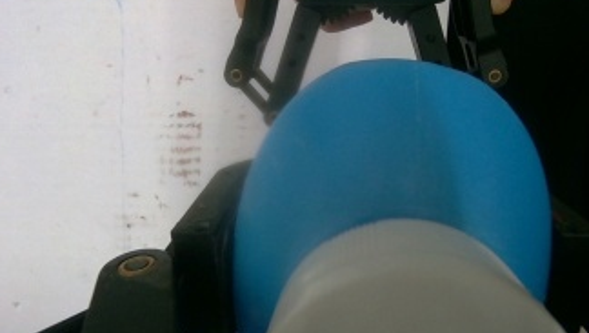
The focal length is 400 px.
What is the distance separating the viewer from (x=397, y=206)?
0.068 meters

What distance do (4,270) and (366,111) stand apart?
1.587 feet

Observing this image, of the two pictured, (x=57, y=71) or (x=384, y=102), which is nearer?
(x=384, y=102)

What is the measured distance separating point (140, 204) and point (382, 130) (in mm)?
372

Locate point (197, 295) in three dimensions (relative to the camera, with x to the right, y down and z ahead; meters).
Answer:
(-0.019, 0.025, 0.079)

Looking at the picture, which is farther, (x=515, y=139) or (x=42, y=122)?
(x=42, y=122)

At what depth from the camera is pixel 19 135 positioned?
1.334 feet

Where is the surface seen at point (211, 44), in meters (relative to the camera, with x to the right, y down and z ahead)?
(-0.076, -0.114, 0.375)

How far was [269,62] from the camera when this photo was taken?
37.0 centimetres

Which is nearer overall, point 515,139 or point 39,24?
point 515,139

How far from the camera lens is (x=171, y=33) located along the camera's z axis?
1.238 ft

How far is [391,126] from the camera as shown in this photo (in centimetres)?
7.3

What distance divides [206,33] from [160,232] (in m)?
0.197

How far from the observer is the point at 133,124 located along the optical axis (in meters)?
0.392

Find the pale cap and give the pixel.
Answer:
(415, 306)

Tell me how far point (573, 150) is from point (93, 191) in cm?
49.6

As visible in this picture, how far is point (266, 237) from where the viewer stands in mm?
75

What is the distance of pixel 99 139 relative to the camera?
0.398 m
